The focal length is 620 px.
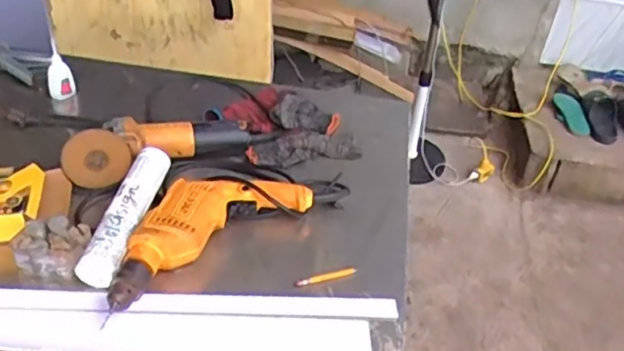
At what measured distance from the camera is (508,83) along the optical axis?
249.0 cm

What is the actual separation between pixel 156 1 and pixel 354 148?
875 mm

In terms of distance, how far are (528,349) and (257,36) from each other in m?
1.151

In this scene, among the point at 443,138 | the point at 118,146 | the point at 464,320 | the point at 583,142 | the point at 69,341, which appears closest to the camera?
the point at 69,341

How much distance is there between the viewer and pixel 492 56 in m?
2.414

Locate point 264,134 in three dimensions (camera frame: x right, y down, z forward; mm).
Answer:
(-79, -70, 1049)

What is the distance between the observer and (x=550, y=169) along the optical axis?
2143 millimetres

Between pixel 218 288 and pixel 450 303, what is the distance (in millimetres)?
1190

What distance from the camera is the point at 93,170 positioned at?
91.2 cm

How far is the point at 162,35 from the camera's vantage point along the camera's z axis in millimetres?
1709

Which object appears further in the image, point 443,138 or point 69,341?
point 443,138

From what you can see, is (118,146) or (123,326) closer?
(123,326)

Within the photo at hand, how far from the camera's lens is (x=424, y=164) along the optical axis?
217.0 centimetres

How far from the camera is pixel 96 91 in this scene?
1.127 meters

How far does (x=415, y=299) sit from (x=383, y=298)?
3.705 ft

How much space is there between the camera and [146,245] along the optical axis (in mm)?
785

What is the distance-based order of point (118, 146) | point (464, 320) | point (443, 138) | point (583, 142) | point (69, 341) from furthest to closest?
point (443, 138) > point (583, 142) > point (464, 320) > point (118, 146) > point (69, 341)

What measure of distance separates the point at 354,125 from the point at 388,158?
0.101 meters

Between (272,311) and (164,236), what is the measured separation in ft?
0.552

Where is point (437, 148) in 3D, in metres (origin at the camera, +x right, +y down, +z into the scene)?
(0.455, -0.098, 2.269)

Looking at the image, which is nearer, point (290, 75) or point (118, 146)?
point (118, 146)

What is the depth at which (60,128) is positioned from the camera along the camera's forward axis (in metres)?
1.019

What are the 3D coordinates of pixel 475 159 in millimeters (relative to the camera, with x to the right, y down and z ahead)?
(584, -56, 2235)
